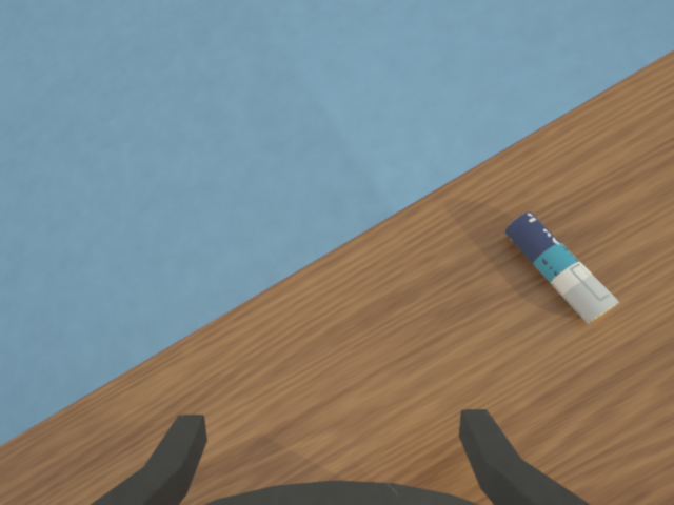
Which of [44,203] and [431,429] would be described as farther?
[44,203]

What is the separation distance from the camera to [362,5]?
65.93 inches

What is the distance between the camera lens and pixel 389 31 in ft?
5.21

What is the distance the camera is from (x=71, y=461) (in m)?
0.28

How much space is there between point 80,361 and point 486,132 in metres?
1.50

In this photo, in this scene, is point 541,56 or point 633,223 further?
point 541,56

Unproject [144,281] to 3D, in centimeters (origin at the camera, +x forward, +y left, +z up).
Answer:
(145.3, 65.4, -9.9)

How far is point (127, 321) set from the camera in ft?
4.62

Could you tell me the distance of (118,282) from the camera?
4.858 feet

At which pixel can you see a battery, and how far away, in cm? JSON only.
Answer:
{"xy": [560, 267], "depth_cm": 22.4}

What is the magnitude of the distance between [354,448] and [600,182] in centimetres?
21.0

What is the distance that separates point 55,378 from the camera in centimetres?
140.1

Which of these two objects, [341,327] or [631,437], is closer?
[631,437]

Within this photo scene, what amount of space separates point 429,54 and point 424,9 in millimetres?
219

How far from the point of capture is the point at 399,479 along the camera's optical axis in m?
0.22

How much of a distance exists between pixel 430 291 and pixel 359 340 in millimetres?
51

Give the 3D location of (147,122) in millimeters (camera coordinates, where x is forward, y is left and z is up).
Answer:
(1750, 775, 533)

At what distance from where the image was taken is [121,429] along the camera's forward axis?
275 mm
